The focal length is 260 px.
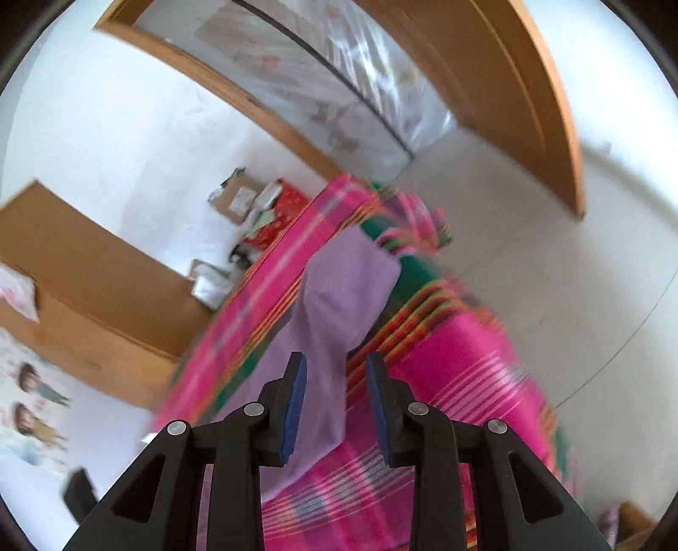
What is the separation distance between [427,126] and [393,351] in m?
1.66

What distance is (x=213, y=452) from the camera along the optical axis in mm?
63

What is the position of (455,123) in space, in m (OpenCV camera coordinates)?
(0.749, -1.071, 1.288)

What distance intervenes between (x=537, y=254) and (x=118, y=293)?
177.5cm

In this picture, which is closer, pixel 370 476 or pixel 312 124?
pixel 370 476

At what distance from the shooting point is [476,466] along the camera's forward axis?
0.06m

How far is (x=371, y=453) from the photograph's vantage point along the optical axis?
0.432 ft

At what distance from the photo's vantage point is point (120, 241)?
1.08 m

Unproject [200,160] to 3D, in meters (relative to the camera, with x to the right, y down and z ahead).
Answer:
(-0.632, -0.600, 0.974)

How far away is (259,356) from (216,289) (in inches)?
46.37

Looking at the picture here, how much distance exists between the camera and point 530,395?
10.1cm

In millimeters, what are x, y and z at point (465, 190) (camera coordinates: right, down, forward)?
(598, -472, 1055)

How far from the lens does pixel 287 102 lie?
1.10 m

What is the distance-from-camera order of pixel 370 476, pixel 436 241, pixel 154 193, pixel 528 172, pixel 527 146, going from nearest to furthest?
pixel 370 476 → pixel 436 241 → pixel 527 146 → pixel 528 172 → pixel 154 193

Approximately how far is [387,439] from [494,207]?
1119mm

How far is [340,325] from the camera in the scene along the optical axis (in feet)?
0.59

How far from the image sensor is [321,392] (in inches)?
6.36

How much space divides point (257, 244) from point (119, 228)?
0.90 m

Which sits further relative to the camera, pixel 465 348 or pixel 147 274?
pixel 147 274

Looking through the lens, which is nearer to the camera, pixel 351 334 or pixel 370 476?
pixel 370 476

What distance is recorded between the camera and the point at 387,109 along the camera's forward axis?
122.8cm

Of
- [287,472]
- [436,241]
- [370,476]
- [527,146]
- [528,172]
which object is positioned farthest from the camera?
[528,172]

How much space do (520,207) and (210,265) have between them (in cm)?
156.2
